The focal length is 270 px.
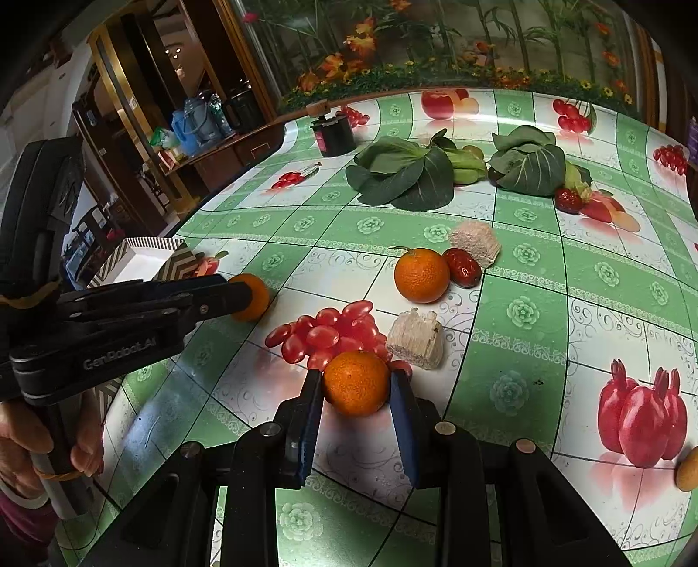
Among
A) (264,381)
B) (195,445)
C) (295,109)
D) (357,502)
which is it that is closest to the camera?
(195,445)

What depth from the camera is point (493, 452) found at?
0.069 meters

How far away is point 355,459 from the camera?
11.3cm

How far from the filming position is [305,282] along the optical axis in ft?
0.645

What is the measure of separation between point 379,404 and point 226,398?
10.2 cm

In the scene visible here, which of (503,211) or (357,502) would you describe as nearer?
(357,502)

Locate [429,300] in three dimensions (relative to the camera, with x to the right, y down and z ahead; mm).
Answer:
(44, -5, 146)

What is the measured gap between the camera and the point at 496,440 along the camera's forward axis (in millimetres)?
99

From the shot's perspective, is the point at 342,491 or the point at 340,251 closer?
the point at 342,491

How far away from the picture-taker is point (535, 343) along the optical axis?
0.392ft

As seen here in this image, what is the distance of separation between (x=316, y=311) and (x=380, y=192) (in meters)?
0.134

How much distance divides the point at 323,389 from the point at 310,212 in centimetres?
20.0

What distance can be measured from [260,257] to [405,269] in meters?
0.151

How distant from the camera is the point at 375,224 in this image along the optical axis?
0.712ft

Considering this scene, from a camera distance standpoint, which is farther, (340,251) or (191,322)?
(340,251)

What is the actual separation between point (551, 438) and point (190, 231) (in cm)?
46.6

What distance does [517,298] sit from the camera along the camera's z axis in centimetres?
13.9

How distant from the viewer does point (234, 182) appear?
0.433 metres

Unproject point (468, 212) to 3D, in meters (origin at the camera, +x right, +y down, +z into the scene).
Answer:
(0.099, -0.082, 0.199)

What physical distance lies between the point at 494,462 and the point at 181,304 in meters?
0.140

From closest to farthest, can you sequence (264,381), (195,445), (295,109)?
(195,445) < (264,381) < (295,109)

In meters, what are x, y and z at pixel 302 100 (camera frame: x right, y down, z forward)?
(-0.234, -1.023, 1.005)

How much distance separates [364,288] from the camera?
17.7 cm
